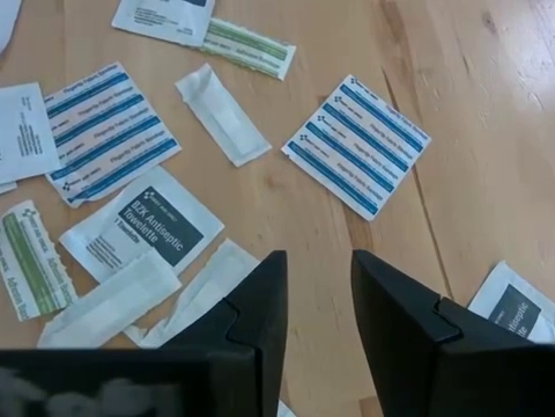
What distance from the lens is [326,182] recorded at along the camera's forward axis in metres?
0.195

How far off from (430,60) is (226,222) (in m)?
0.158

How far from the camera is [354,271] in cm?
9.9

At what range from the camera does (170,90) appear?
0.661ft

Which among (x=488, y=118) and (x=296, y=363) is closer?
(x=296, y=363)

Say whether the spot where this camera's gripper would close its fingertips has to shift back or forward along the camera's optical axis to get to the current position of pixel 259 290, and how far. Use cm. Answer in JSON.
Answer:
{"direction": "back", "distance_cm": 3.0}

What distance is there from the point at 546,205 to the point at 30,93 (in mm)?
281

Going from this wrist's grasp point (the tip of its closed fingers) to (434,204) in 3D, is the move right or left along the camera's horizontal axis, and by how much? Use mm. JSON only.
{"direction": "right", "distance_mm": 69}

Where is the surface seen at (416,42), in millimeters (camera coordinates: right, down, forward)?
(86, -103, 228)

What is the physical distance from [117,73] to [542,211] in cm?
24.4

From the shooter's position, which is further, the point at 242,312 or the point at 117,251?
the point at 117,251

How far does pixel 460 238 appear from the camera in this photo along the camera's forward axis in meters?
0.194

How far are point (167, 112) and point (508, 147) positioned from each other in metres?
0.193

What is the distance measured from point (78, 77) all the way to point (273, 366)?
0.622 feet

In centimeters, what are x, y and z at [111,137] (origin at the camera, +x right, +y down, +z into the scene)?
(-8.2, -3.5, 19.0)

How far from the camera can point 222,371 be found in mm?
38

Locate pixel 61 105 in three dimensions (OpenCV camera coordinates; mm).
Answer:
(-109, -52, 193)

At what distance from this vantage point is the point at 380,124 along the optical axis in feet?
0.684

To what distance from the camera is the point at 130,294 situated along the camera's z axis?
6.65 inches

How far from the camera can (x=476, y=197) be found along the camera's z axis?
201 millimetres

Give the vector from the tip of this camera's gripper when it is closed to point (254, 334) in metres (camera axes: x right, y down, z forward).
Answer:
(-0.019, 0.003, -0.047)

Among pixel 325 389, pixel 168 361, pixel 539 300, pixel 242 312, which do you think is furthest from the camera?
pixel 539 300

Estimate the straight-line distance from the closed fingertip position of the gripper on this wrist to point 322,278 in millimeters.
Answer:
74

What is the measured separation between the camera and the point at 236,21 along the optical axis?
219mm

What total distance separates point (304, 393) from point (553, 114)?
21.8 centimetres

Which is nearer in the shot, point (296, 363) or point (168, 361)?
point (168, 361)

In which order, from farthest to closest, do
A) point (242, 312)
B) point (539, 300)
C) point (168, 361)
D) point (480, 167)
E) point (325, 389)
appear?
point (480, 167), point (539, 300), point (325, 389), point (242, 312), point (168, 361)
